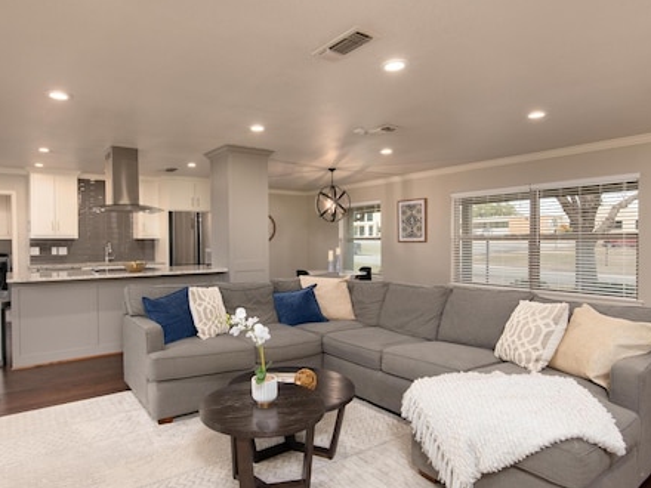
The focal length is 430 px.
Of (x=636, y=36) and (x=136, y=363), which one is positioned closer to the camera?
(x=636, y=36)

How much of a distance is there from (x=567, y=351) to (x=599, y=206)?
359 cm

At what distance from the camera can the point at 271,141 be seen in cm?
489

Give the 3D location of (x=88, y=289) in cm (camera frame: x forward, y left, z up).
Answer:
(456, 268, -51)

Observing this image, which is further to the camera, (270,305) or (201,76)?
(270,305)

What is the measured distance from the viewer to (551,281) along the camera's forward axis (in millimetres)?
6039

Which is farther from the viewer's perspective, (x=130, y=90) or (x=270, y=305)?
(x=270, y=305)

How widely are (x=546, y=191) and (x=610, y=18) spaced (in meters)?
3.91

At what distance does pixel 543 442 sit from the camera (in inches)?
72.7

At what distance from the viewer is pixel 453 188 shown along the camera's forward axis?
700 centimetres

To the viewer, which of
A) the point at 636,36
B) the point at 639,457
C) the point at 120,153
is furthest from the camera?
the point at 120,153

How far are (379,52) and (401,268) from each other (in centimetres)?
544

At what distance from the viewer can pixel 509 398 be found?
2109mm

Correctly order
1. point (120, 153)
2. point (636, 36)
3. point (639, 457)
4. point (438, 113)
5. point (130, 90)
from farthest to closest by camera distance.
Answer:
point (120, 153), point (438, 113), point (130, 90), point (636, 36), point (639, 457)

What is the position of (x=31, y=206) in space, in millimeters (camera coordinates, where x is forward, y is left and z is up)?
(6084, 4463, 573)

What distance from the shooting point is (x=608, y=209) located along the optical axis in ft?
18.1

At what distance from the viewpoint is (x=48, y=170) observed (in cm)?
622

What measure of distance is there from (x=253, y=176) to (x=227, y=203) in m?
0.50

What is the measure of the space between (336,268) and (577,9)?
6.56 metres

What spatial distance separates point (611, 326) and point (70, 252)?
23.5 ft

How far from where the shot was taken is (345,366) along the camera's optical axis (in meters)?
3.52

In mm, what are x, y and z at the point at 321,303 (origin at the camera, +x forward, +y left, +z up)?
(4277, 57, -596)

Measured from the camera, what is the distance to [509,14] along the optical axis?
2.31 meters
